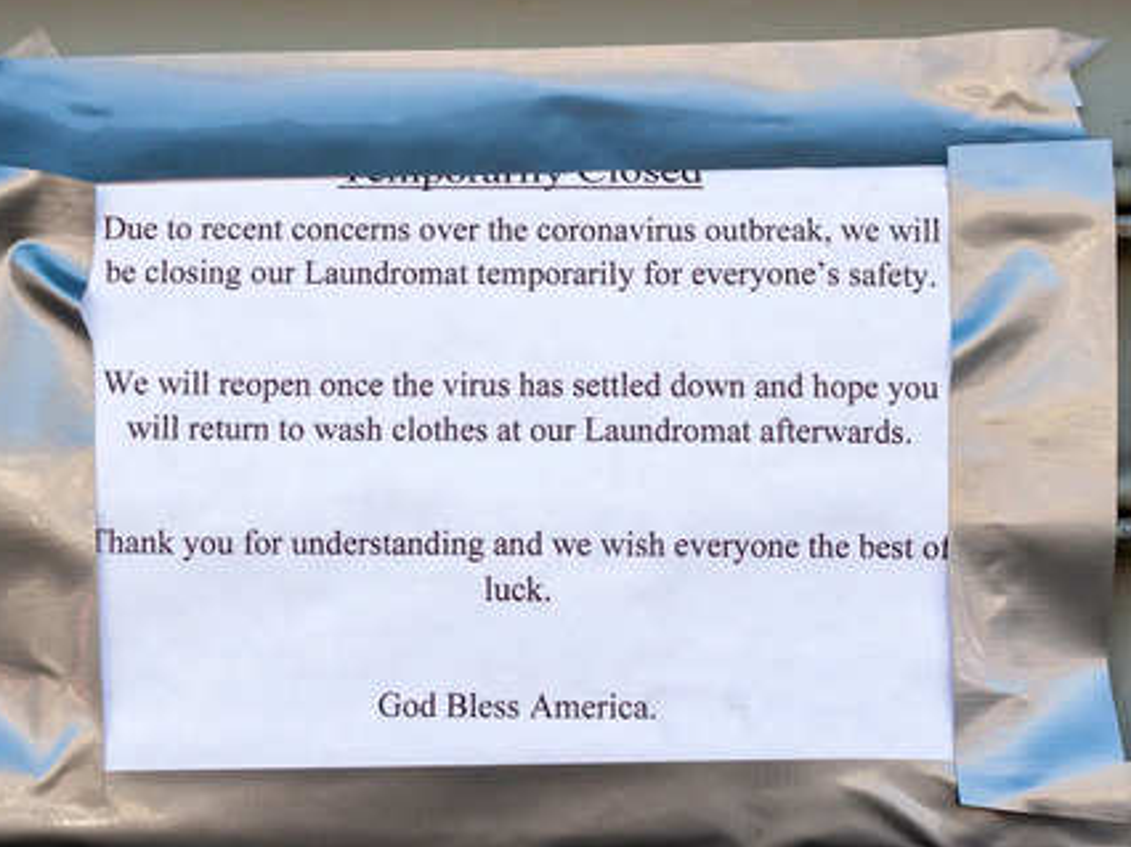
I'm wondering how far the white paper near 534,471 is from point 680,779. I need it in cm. 9.5
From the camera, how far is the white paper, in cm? 55.7
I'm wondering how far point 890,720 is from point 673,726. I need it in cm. 6.0
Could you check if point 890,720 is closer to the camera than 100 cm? yes
